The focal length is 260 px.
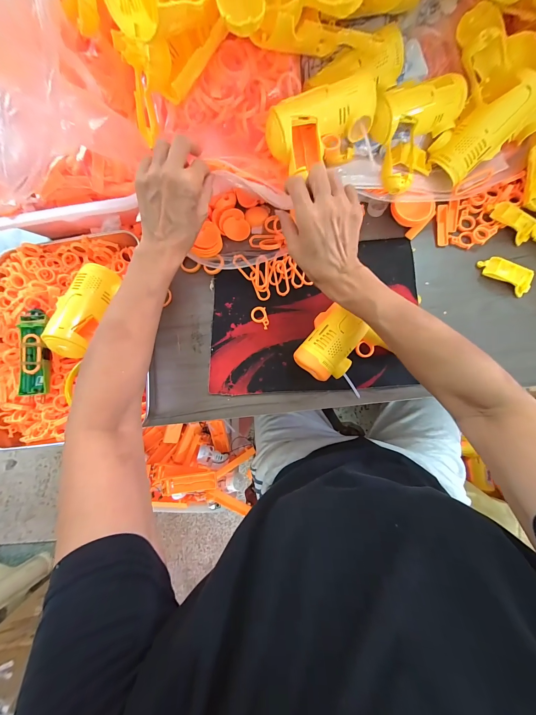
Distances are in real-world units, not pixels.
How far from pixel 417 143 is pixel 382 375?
13.52 inches

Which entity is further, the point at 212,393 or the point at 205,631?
the point at 212,393

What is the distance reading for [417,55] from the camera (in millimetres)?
351

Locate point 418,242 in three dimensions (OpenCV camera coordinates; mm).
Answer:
(235, -181, 411)

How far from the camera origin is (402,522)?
0.739 ft

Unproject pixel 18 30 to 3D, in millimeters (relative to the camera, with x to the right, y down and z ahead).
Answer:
(-160, -210, 169)

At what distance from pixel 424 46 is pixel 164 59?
35.1 cm

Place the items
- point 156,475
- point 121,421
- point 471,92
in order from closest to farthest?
point 121,421 → point 471,92 → point 156,475

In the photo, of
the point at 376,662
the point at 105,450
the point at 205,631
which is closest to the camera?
the point at 376,662

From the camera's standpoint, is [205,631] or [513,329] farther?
[513,329]

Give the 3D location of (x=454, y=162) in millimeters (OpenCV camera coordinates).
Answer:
(257, -269, 362)

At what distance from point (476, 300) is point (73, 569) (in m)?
0.536

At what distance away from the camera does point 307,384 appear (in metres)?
0.390

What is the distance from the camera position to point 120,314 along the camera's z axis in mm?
268

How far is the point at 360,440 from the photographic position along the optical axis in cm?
46.5

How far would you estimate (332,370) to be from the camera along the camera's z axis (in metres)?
0.359

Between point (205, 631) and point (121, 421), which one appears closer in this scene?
point (205, 631)

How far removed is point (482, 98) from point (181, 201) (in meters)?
0.414

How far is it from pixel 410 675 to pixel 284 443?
1.245 ft

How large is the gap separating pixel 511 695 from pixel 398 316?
0.850ft

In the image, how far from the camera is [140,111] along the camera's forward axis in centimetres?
35.3

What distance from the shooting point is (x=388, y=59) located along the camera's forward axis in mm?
335

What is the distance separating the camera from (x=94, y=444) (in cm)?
22.9
